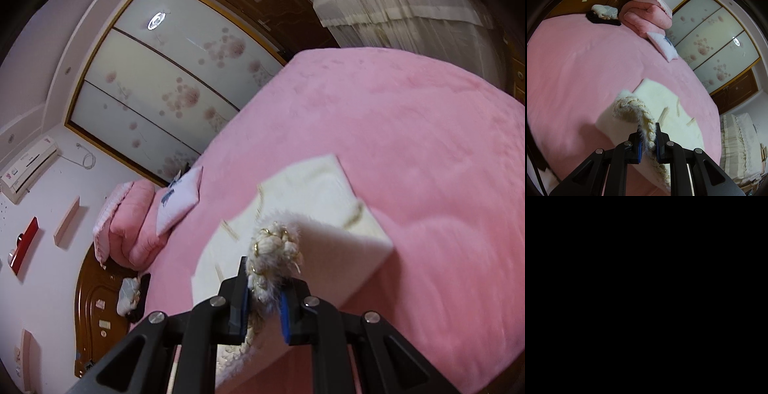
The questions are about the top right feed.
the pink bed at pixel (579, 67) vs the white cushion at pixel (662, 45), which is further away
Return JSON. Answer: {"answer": "white cushion"}
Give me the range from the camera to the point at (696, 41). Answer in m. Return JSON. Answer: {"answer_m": 1.447}
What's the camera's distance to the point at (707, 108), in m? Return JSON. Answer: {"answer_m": 0.987}
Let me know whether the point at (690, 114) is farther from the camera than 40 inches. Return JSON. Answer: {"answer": false}
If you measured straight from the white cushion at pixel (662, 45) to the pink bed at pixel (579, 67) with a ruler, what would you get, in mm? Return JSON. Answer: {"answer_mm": 834}
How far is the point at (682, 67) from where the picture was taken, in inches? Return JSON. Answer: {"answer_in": 41.7}
